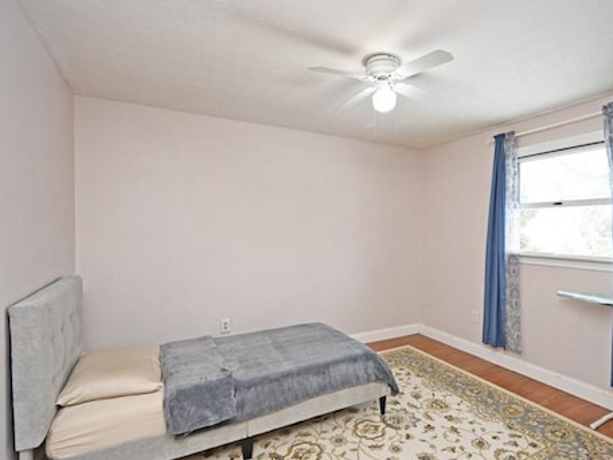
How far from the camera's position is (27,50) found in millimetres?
1952

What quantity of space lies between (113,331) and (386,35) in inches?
125

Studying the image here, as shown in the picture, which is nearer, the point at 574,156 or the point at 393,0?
the point at 393,0

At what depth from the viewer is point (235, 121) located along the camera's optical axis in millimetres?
3493

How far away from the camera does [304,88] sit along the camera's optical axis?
259 centimetres

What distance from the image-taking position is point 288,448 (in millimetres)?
2167

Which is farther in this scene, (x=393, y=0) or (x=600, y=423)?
(x=600, y=423)

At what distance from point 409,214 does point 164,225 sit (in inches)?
117

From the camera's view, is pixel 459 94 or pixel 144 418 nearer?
pixel 144 418

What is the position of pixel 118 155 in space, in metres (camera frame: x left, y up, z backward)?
(1.60, 0.65, -3.10)

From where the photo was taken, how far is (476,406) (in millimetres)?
2482

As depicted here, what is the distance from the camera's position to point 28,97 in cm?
197

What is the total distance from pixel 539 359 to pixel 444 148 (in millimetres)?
2622

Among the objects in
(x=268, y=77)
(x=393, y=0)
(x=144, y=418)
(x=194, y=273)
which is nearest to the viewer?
(x=393, y=0)

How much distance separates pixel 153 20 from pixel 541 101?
9.54 ft

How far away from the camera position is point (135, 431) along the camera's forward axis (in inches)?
74.0

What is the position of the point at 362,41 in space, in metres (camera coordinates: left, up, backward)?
(-0.34, 1.10, -1.89)

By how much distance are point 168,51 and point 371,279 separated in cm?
315

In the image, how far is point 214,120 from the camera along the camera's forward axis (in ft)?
11.2

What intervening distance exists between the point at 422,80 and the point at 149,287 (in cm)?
293

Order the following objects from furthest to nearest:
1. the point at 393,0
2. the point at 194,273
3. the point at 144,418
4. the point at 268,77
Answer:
the point at 194,273
the point at 268,77
the point at 144,418
the point at 393,0

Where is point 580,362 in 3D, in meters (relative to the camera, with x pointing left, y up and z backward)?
(-2.40, -1.16, -2.56)

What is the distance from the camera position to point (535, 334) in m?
2.92
